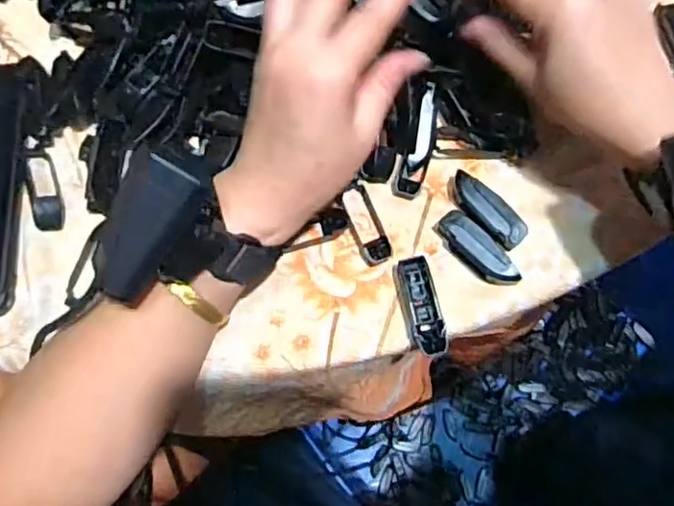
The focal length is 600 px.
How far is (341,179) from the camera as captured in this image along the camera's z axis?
0.302 m

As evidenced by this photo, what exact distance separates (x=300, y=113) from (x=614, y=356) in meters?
1.018

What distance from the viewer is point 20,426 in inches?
12.06

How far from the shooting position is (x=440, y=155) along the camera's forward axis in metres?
0.375

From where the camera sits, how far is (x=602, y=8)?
0.890ft

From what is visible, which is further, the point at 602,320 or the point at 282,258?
the point at 602,320

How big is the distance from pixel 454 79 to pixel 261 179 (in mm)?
145

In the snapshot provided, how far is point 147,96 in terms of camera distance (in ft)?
1.216

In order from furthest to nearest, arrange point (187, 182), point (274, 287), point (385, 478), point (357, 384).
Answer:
point (385, 478) → point (357, 384) → point (274, 287) → point (187, 182)

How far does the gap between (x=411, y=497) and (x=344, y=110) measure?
2.972 ft

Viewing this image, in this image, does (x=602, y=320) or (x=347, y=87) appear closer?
(x=347, y=87)

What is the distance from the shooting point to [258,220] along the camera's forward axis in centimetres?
29.8

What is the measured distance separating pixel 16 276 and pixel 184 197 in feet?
0.541

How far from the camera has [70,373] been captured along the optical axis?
308 mm

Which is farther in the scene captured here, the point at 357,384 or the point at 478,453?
the point at 478,453

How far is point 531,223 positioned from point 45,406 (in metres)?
0.281

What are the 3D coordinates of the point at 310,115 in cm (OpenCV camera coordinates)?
(-1.2, -6.3, 27.5)

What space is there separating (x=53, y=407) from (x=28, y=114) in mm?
194

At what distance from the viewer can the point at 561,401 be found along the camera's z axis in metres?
1.086

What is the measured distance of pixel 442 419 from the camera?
42.52 inches

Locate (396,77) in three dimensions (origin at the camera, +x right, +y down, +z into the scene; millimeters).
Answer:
(30, -89, 302)

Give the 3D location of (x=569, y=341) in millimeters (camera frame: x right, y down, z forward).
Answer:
(433, 163, 1109)

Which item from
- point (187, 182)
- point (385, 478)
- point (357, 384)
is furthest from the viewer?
point (385, 478)
